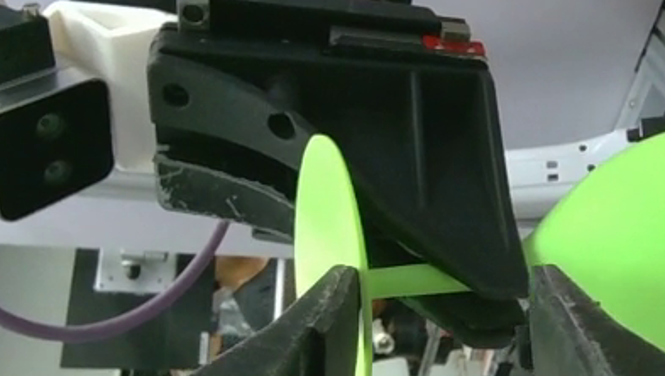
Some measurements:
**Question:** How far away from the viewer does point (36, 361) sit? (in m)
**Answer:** 3.83 meters.

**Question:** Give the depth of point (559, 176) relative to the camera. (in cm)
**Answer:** 54 centimeters.

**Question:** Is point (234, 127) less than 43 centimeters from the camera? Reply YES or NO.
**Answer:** YES.

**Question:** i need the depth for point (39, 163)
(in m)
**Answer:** 0.24 meters.

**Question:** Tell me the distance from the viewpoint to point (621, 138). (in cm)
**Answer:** 54 centimeters.

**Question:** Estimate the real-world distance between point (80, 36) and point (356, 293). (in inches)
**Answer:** 6 inches.

